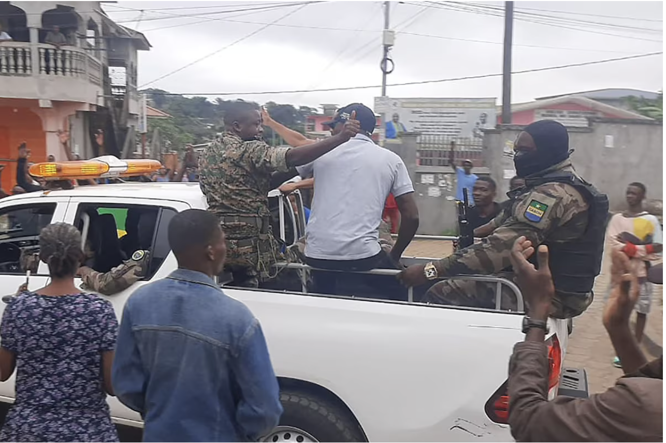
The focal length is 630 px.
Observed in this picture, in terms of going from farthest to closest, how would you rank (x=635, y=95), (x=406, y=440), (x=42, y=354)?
1. (x=635, y=95)
2. (x=406, y=440)
3. (x=42, y=354)

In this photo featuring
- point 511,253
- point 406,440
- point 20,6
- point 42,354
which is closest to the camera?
point 511,253

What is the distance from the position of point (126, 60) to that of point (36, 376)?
15814 millimetres

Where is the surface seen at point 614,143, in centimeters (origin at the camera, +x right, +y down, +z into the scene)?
(559, -155, 1247)

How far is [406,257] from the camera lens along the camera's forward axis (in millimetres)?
3994

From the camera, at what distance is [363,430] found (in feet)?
9.17

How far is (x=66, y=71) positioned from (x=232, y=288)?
1187 cm

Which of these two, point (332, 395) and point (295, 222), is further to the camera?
point (295, 222)

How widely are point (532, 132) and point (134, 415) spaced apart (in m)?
2.44

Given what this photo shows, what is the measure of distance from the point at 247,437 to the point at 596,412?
3.42 feet

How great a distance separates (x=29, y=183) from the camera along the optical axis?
7.23 meters

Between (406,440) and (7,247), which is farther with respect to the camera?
(7,247)

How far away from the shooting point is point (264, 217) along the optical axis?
3.40 metres

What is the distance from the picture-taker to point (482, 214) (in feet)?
12.8

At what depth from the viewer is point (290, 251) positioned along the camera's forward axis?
381cm

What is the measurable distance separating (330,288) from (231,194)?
0.71 metres

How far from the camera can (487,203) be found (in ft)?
13.1

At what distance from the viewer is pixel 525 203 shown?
2.84m

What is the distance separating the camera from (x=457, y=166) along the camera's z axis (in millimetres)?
11336

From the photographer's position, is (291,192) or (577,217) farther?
(291,192)

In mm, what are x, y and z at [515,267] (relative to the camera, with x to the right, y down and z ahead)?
(523, 131, 1802)

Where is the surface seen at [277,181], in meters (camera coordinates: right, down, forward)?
(-0.31, -0.23, 3.58)

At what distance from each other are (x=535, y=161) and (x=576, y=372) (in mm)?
1188
